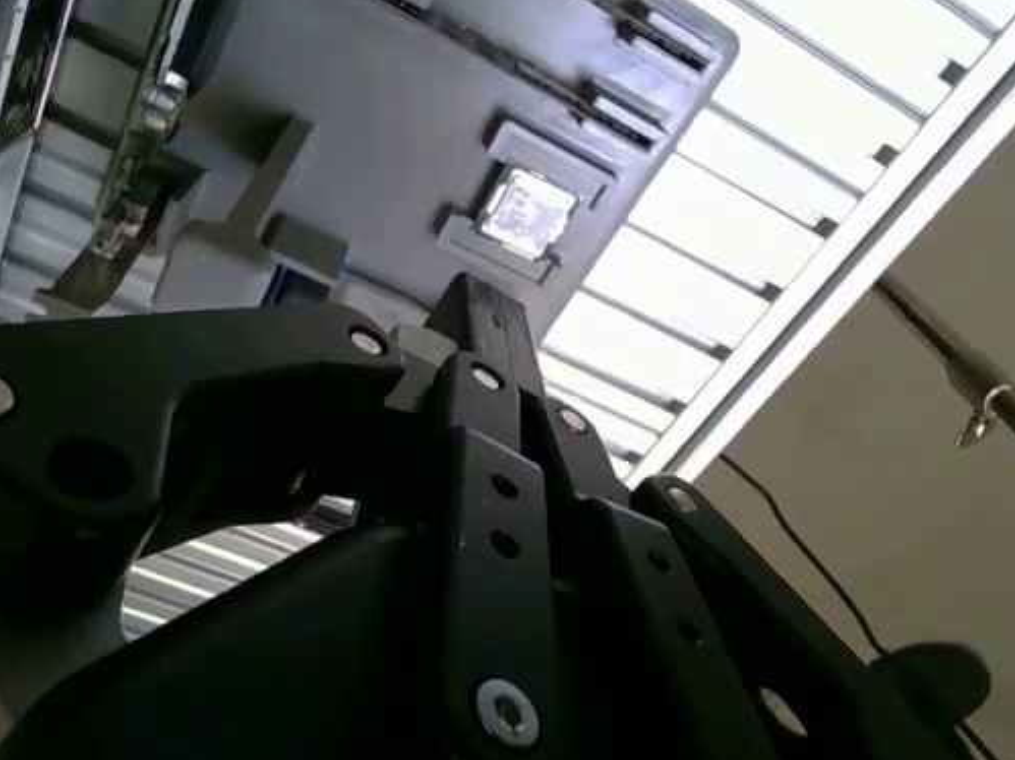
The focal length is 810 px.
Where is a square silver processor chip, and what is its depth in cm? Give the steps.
Location: (527, 210)
Opposite edges: (490, 196), (564, 233)
Span in the image = sqrt((564 - 490)**2 + (233 - 196)**2) = 83 px
Real span ~ 3.8 cm
Depth = focal length * real span / span in the image = 810 * 3.8 / 83 = 37.1 cm
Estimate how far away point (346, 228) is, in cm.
37.0
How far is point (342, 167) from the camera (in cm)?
35.5
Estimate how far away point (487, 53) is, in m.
0.329
